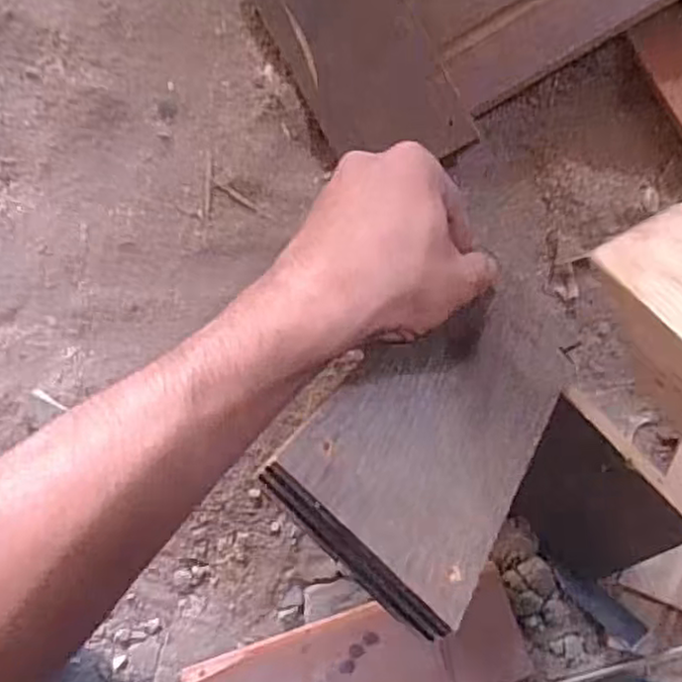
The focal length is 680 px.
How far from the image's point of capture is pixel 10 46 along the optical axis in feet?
1.474

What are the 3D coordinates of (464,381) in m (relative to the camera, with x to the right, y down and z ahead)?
(0.055, 0.018, 0.294)

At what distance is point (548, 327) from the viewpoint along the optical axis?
1.206ft

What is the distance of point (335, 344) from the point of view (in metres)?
0.241

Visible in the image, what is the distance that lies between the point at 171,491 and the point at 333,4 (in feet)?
1.054

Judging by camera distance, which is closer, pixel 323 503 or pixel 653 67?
pixel 323 503

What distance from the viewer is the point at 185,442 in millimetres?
208

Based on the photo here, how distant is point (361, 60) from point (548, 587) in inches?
13.68

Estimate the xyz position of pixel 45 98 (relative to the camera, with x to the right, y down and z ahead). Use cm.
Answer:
(-18.3, -14.9, 45.0)

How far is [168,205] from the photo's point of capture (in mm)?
442

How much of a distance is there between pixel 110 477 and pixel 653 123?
0.388 m

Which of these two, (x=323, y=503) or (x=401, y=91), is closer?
(x=323, y=503)

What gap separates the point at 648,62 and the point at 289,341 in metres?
0.326

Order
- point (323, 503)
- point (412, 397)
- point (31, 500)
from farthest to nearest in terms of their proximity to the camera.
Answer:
point (412, 397) > point (323, 503) > point (31, 500)

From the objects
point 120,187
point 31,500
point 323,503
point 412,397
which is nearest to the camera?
point 31,500

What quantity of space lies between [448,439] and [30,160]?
1.097ft

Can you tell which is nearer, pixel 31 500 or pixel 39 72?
pixel 31 500

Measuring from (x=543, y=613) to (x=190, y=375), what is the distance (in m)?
0.325

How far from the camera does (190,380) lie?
0.213m

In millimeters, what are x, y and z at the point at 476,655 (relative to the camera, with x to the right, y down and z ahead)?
(85, 198, 406)

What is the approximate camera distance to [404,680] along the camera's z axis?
0.406 m

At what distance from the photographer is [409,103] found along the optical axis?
1.349 ft

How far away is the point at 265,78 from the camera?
1.441 ft
